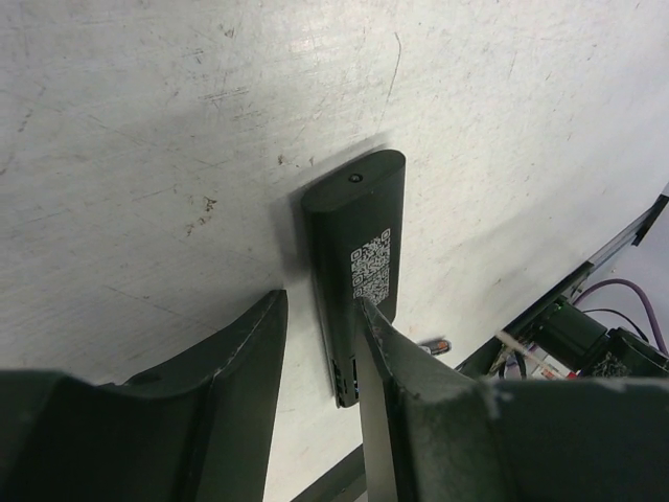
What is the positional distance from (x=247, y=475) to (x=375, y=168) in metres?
0.092

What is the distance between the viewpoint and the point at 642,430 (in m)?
0.031

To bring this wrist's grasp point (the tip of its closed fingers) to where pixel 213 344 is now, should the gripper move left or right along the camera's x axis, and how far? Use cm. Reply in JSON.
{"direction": "left", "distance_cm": 2.2}

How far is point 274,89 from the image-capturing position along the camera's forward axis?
0.338 feet

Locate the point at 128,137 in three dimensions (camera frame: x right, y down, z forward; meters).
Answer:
(-0.044, -0.025, 0.087)

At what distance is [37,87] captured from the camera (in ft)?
0.239

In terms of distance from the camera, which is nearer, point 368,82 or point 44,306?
point 44,306

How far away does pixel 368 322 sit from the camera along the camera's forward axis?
0.369 feet

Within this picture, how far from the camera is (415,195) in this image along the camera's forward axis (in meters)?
0.172

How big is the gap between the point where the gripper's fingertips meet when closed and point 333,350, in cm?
3.9

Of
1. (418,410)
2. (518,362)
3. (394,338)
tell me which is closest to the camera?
(418,410)

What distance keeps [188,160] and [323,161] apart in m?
0.043

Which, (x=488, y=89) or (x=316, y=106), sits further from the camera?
(x=488, y=89)

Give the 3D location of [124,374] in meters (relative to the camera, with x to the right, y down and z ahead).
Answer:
(-0.063, 0.036, 0.125)

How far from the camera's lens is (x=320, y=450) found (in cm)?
27.5

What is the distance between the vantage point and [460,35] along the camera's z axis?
0.134 meters

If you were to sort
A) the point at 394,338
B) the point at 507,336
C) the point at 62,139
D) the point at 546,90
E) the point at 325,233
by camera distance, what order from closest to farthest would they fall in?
the point at 62,139 < the point at 394,338 < the point at 325,233 < the point at 546,90 < the point at 507,336

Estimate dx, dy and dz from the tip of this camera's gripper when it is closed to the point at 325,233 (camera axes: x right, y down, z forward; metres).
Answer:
(0.003, -0.024, -0.025)

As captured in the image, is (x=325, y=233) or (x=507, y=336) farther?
(x=507, y=336)

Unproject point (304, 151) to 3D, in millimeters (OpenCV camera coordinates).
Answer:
(-8, -31, 121)

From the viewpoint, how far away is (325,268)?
135 millimetres

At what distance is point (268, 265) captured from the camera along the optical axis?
0.454 feet

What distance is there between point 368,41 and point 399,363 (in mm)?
86

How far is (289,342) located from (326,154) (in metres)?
0.084

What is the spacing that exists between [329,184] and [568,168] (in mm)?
218

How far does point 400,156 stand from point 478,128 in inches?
2.33

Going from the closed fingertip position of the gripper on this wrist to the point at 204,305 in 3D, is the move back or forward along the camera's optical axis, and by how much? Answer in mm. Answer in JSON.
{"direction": "back", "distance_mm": 19}
